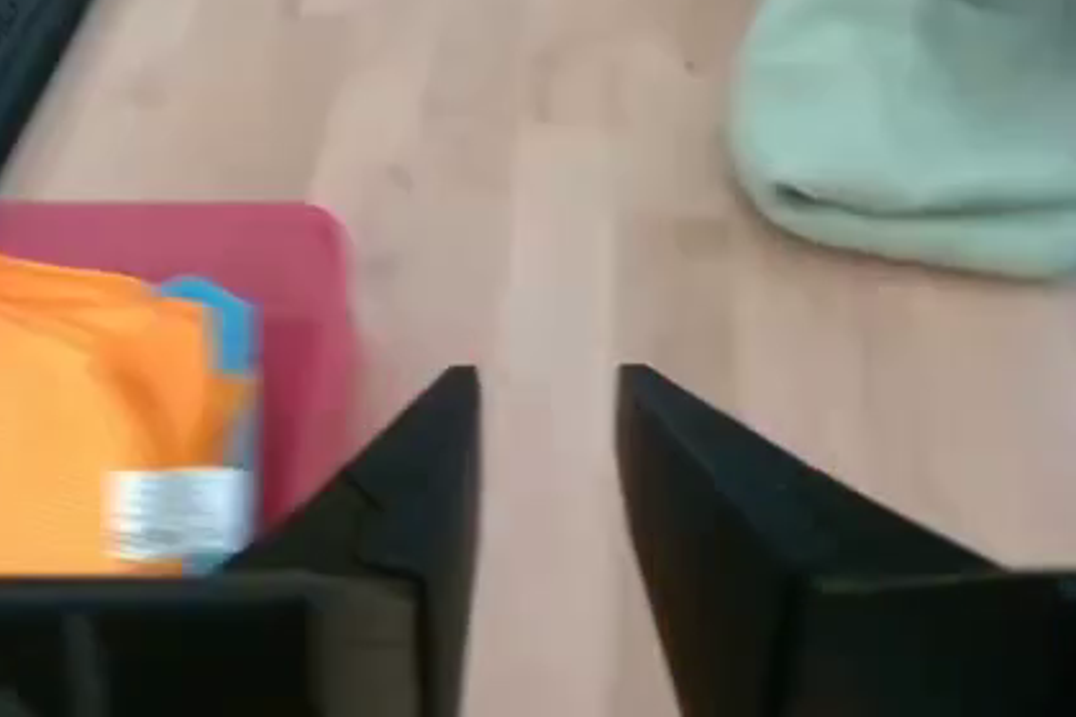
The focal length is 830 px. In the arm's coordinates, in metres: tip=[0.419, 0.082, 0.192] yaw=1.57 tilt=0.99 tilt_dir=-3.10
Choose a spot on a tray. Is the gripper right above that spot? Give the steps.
Tray: at (301, 270)
Spot straight below the gripper: (550, 684)
Gap right in the image ≈ -0.080 m
Gap up in the image ≈ 0.120 m
Image right, in the arm's axes = (cos(yaw), sin(yaw)) = (cos(1.57), sin(1.57)) = (0.001, 1.000)
Image up, in the arm's axes = (-sin(yaw), cos(yaw)) = (-1.000, 0.001)
Move = gap right * image right + gap up * image up = -0.080 * (0.001, 1.000) + 0.120 * (-1.000, 0.001) = (-0.120, -0.080) m
New position = tip + move = (0.419, 0.082) + (-0.120, -0.080) = (0.299, 0.002) m
Distance to move = sqrt((-0.120)^2 + (-0.080)^2) = 0.144 m
Lined up (within 0.02 m)? 0.144 >= 0.02, so no
